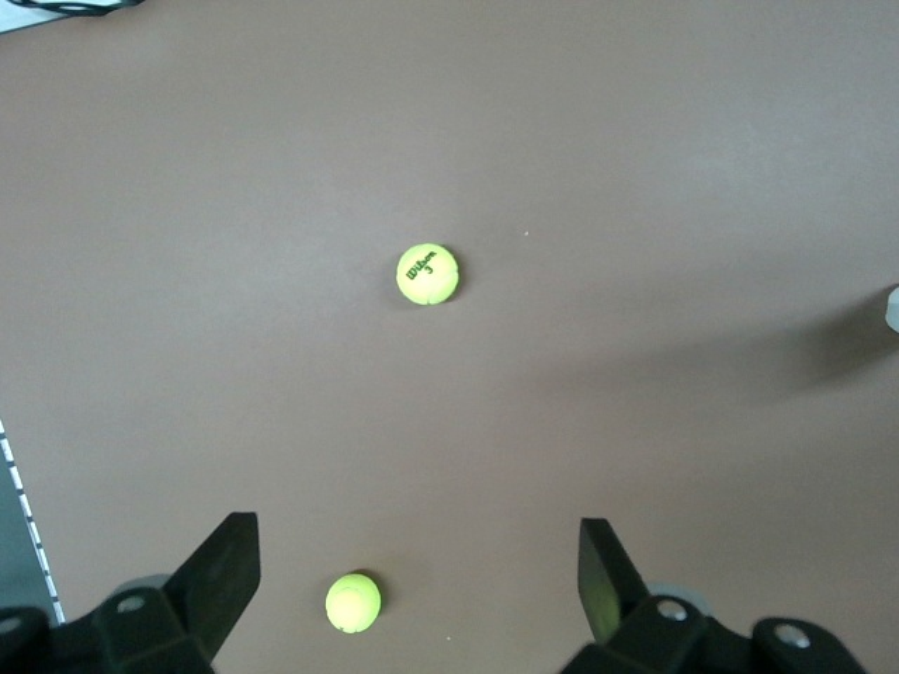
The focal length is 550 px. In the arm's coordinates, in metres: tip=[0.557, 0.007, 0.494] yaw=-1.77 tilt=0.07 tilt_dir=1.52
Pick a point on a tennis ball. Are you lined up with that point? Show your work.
Tennis ball: pixel (426, 270)
Spot straight below the gripper: (475, 353)
Offset right in the image: about -0.049 m
Offset up in the image: about 0.098 m
Image right, in the arm's axes = (cos(yaw), sin(yaw)) = (cos(-1.77), sin(-1.77)) = (-0.198, -0.980)
Image up, in the arm's axes = (-sin(yaw), cos(yaw)) = (0.980, -0.198)
Move = offset right * image right + offset up * image up = -0.049 * (-0.198, -0.980) + 0.098 * (0.980, -0.198) = (0.106, 0.029) m
Target = tip + move = (0.557, 0.007) + (0.106, 0.029) = (0.663, 0.036) m
Length of the move = sqrt(0.106^2 + 0.029^2) = 0.110 m
Lined up (within 0.02 m)? 0.110 >= 0.02, so no
